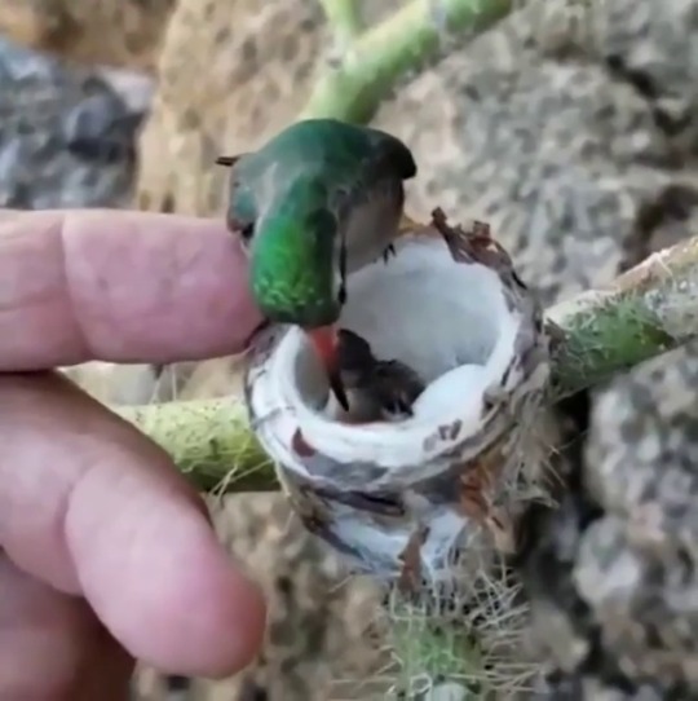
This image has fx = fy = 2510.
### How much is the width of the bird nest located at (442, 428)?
Just about 3.7 centimetres.

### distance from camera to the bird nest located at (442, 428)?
It's about 30.5 centimetres away.

